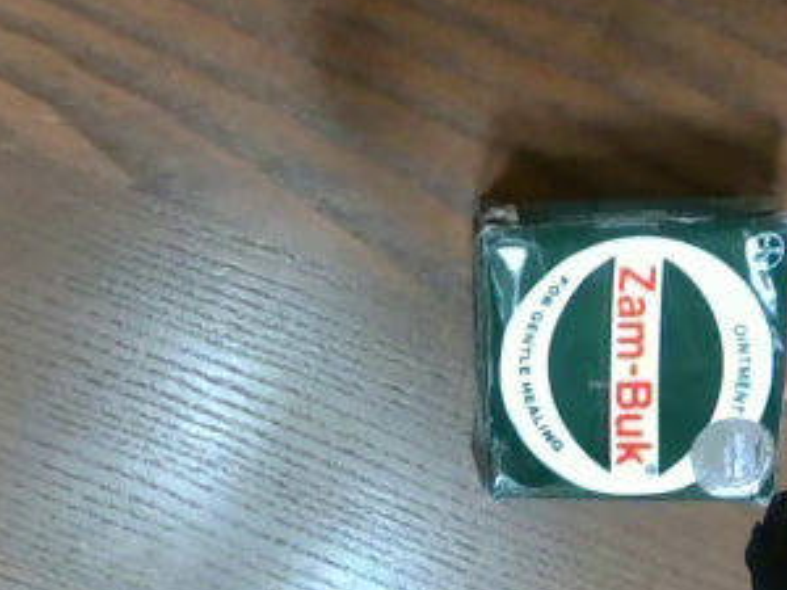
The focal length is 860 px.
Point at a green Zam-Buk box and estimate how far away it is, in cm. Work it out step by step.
Position in the image: (630, 292)
Opposite edges: (478, 351), (785, 351)
Apparent size = 785 - 478 = 307 px
Actual size ≈ 6.2 cm
Distance from the camera = focal length * actual size / apparent size = 860 * 6.2 / 307 = 17.4 cm
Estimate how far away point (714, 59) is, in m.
0.186
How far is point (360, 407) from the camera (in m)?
0.211
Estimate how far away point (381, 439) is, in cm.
21.2
